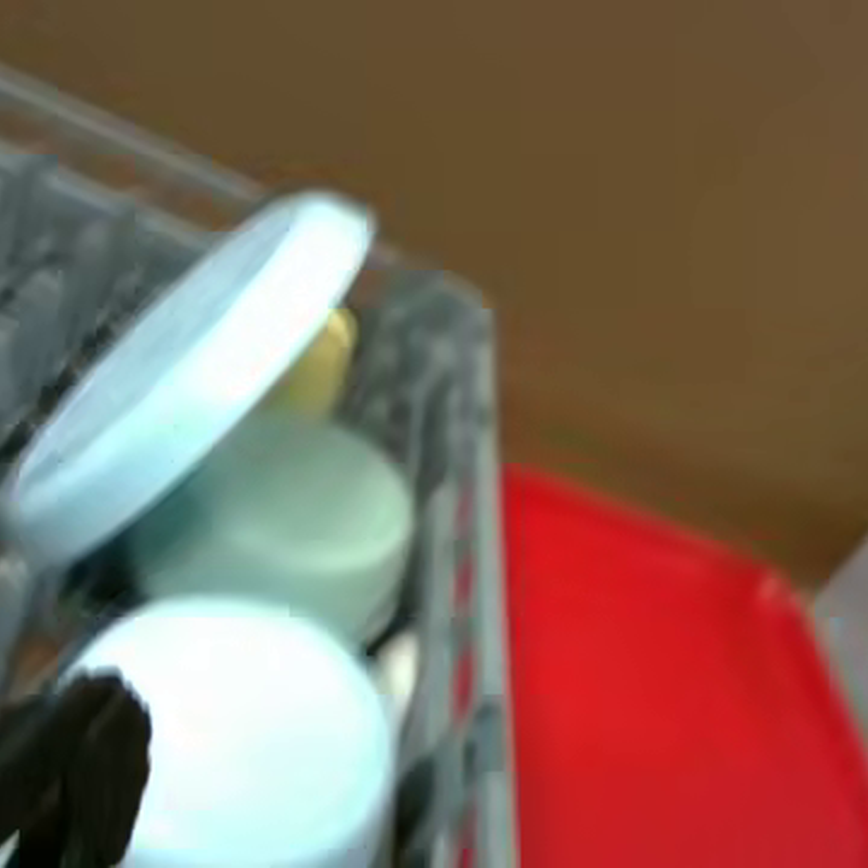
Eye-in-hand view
The side of the gripper that the plate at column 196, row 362 is on is the left.
Looking down the gripper's axis, the fingertips are behind the plate by 15.2cm.
